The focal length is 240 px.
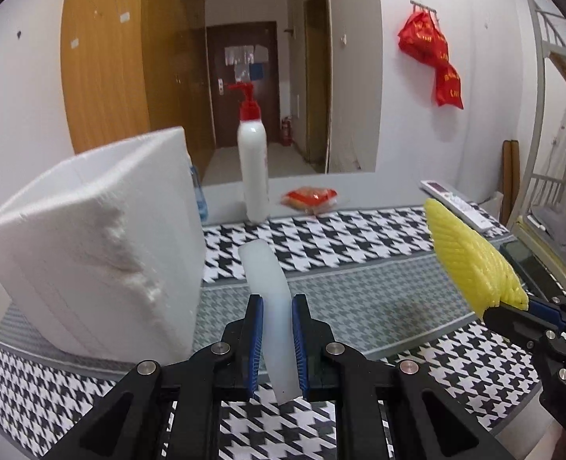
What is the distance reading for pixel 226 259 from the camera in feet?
0.956

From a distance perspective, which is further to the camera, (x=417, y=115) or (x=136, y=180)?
(x=417, y=115)

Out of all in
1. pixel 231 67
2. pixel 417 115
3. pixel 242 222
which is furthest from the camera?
pixel 231 67

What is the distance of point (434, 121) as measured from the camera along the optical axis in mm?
1185

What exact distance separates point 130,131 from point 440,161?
6.297 ft

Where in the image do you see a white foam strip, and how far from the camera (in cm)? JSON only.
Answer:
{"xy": [265, 276], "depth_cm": 14.4}

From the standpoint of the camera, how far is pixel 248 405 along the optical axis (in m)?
0.147

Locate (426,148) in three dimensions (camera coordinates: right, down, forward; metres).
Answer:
(0.904, -0.518, 1.280)

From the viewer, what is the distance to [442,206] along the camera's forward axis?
0.514 ft

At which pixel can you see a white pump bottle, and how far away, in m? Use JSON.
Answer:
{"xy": [253, 170], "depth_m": 0.311}

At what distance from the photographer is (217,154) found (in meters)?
3.346

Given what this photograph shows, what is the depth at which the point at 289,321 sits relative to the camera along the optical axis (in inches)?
4.79

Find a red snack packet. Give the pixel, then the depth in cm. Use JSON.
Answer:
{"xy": [310, 197], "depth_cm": 37.6}

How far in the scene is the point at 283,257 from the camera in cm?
29.1

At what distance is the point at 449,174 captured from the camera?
55.20 inches

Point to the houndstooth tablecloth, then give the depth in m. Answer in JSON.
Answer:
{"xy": [354, 308], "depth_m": 0.224}

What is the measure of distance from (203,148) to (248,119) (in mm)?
2646

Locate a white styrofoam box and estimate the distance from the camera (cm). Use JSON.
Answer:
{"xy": [101, 248], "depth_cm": 9.8}

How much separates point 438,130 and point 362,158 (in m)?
0.561

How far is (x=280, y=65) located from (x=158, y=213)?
3772 mm

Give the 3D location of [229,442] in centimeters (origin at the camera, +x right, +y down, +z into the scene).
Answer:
(-3.7, 15.1, 12.0)

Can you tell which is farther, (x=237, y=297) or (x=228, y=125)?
(x=228, y=125)
